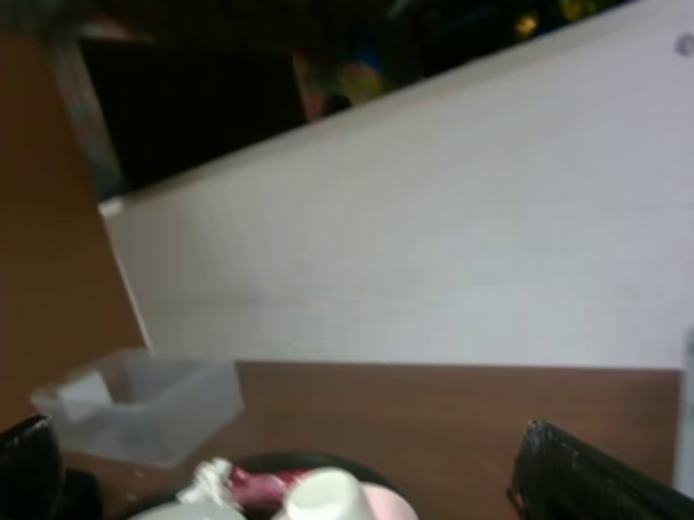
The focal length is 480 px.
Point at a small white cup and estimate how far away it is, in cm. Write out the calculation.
Pixel: (327, 507)
Edge pixels: (284, 501), (367, 501)
Span in pixels = 367 - 284 = 83 px
Actual span ≈ 5.8 cm
Distance from the camera = focal length · actual span / span in pixels = 480 · 5.8 / 83 = 33.5 cm
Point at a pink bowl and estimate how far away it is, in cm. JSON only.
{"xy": [397, 510], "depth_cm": 35.0}
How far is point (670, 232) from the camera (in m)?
0.495
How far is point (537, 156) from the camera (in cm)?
54.4
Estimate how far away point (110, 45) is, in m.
1.175
